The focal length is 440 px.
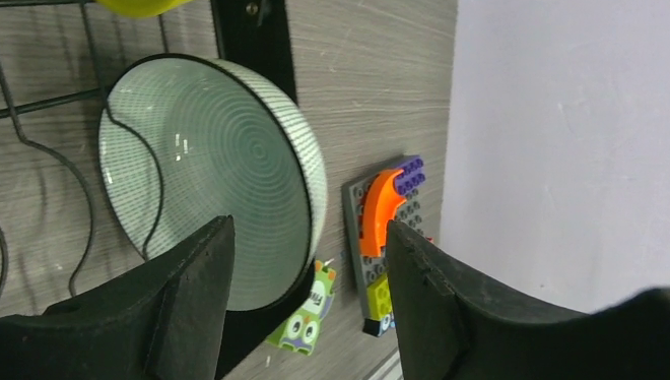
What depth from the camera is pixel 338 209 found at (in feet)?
1.288

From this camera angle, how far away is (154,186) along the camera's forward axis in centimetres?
21.4

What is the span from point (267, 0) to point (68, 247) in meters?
0.147

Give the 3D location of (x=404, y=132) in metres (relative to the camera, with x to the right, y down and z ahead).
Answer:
(0.076, -0.063, 0.485)

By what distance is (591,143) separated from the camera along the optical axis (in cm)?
53.6

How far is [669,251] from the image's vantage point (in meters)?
0.517

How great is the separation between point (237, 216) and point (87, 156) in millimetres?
76

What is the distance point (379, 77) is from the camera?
1.381 feet

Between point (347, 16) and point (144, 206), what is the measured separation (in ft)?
0.776

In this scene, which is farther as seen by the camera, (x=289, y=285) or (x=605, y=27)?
(x=605, y=27)

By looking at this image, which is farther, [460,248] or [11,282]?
[460,248]

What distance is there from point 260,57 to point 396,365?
46.1cm

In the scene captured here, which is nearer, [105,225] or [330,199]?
[105,225]

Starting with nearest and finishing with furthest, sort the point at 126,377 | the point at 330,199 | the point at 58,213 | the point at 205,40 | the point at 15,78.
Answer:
the point at 126,377 < the point at 15,78 < the point at 58,213 < the point at 205,40 < the point at 330,199

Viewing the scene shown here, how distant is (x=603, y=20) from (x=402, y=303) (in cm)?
53.7

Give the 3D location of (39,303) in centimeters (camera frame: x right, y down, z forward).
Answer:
(-13.3, 5.1, 19.1)

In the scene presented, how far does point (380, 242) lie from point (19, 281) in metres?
0.279

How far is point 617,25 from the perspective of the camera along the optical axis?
0.500m

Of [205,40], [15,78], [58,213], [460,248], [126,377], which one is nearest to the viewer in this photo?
[126,377]

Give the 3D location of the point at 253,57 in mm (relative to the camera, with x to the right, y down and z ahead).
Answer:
(-40, -65, 212)

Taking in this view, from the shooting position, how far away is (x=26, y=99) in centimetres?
17.4

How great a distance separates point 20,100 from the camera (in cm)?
17.3

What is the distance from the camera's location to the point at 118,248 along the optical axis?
0.721ft
